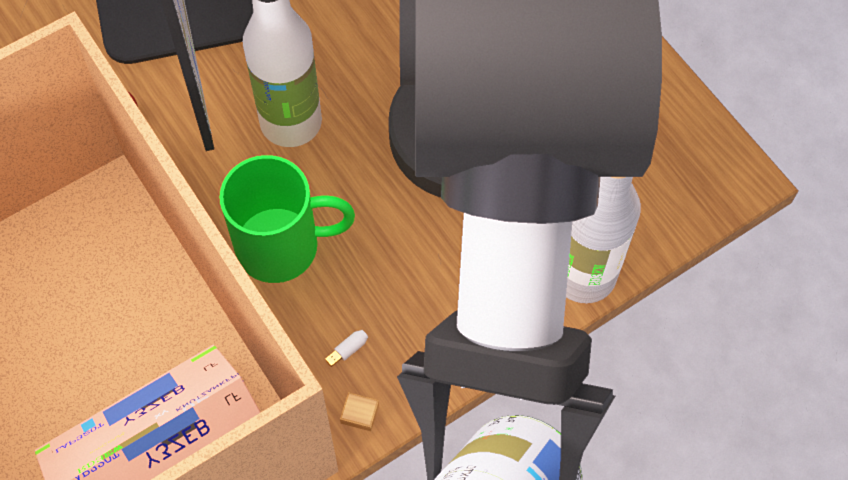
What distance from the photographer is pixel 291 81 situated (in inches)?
45.58

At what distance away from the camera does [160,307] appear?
1.187 m

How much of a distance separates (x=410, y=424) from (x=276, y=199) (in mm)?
241

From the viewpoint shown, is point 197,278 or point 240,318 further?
point 197,278

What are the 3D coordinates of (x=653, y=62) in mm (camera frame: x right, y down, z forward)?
(110, -85, 632)

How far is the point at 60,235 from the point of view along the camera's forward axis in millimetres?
1216

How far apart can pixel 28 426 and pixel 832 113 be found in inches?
58.82

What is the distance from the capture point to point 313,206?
44.85 inches

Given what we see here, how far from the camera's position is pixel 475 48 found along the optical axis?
0.632 meters

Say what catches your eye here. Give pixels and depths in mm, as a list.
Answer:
- block (359, 411): 1134 mm
- mug (271, 207): 1224 mm

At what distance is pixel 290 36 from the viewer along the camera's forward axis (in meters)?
1.118

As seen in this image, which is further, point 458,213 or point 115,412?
point 458,213

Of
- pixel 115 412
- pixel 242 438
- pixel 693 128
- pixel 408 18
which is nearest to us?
pixel 242 438

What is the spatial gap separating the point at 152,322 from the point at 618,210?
430mm

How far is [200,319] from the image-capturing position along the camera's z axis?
3.879 feet

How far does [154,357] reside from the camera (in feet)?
3.828

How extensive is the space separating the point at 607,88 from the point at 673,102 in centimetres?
67.2

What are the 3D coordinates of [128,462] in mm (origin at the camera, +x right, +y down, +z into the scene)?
(-234, 176, 1045)
